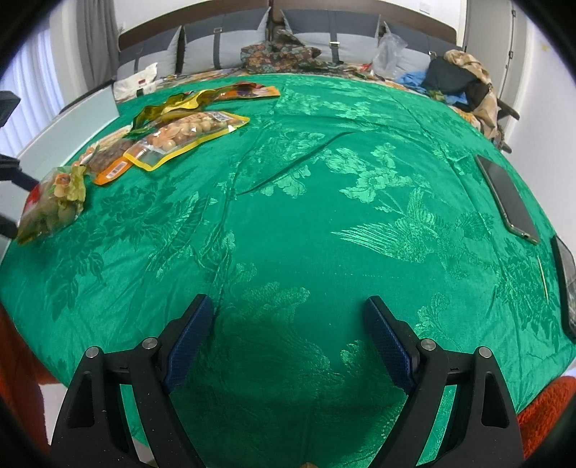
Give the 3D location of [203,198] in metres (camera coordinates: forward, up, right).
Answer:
(0.174, 0.033, -0.068)

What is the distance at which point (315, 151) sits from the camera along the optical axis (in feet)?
0.707

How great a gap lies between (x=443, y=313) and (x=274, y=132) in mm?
249

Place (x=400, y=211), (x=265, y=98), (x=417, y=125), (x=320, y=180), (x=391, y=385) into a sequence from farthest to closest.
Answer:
(x=265, y=98), (x=417, y=125), (x=320, y=180), (x=400, y=211), (x=391, y=385)

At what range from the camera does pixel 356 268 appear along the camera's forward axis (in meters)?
0.133

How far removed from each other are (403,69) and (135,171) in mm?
1400

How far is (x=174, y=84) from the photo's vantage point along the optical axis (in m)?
0.889

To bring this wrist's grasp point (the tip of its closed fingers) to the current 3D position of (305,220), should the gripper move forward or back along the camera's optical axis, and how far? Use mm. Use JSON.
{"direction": "forward", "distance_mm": 28}

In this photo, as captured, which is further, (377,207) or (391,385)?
(377,207)

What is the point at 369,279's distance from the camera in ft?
0.420

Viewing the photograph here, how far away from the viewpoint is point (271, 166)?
0.199 m

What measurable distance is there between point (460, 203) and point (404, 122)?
0.192 m

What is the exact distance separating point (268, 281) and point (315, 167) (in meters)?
0.120

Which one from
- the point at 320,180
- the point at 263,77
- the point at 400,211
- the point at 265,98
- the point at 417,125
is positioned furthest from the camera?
the point at 263,77

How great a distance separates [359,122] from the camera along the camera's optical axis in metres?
0.272

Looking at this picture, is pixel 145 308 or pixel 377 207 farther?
pixel 377 207

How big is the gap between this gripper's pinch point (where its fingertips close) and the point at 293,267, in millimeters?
20

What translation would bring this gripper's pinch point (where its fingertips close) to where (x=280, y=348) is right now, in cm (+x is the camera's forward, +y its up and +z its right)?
(-2.4, -2.1, -0.4)

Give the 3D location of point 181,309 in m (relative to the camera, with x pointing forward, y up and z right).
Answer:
(0.116, -0.042, -0.062)

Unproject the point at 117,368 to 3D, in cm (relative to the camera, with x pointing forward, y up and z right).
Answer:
(5.4, -4.9, -6.3)

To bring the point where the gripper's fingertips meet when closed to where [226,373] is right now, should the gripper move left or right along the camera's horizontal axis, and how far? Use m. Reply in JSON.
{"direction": "left", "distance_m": 0.032}

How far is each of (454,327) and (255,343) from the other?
124mm

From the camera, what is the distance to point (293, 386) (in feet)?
0.304

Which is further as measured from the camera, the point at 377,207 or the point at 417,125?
the point at 417,125

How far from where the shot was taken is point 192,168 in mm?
202

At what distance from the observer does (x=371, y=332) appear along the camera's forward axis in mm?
100

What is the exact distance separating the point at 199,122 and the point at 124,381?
0.856 ft
